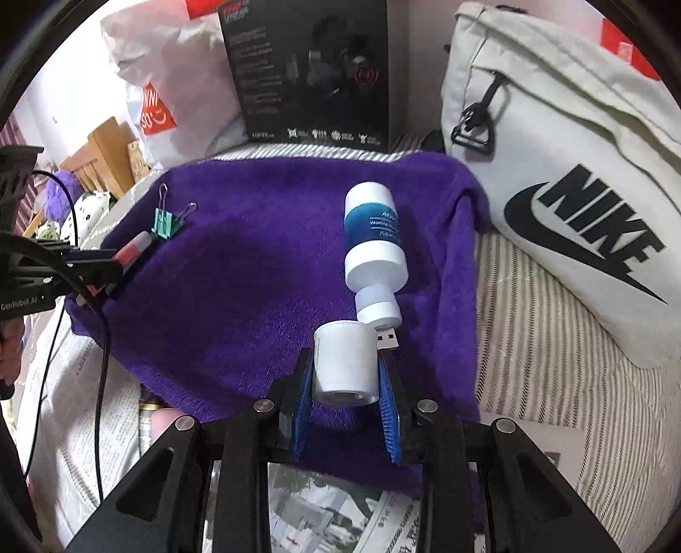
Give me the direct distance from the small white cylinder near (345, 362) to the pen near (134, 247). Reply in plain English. The Euclidean distance from the small white cylinder near (345, 362) to the pen near (134, 247) measures 18.7 cm.
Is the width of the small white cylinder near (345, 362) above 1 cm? Yes.
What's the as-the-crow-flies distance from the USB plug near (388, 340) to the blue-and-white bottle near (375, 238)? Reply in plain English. The distance separating the USB plug near (388, 340) and the blue-and-white bottle near (375, 238) is roughly 5.6 cm.
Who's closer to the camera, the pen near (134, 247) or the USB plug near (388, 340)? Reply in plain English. Between the USB plug near (388, 340) and the pen near (134, 247), the nearer to the camera turns out to be the USB plug.
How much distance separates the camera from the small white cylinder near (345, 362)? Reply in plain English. In this image, the depth of the small white cylinder near (345, 362) is roughly 10.1 cm.
